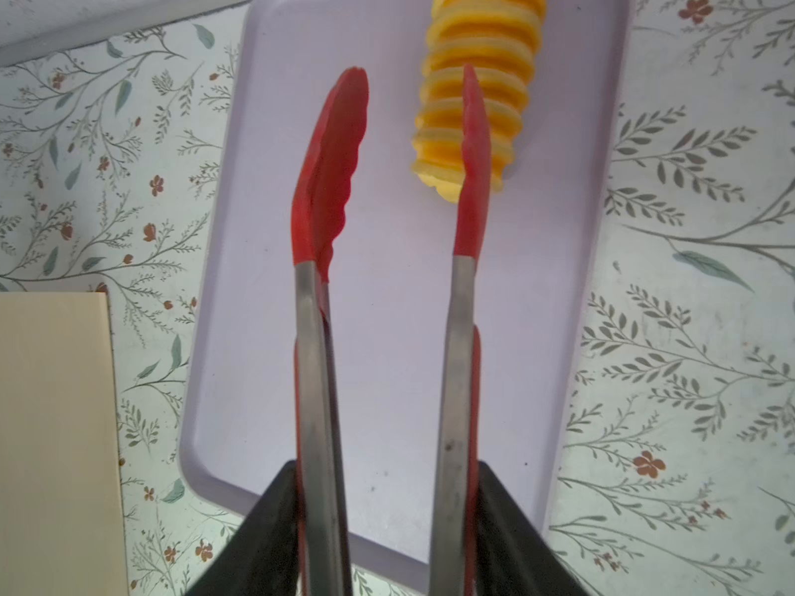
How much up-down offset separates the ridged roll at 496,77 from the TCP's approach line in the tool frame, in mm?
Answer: 102mm up.
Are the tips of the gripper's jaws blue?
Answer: No, they're red.
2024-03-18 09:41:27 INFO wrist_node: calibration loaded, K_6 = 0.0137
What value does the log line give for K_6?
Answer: 0.0137
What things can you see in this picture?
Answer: A red-tipped gripper, a yellow ridged object, a pale tray, a patterned cloth or covering, and a plain beige item at the left edge.
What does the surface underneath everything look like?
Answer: White with a leafy, floral pattern
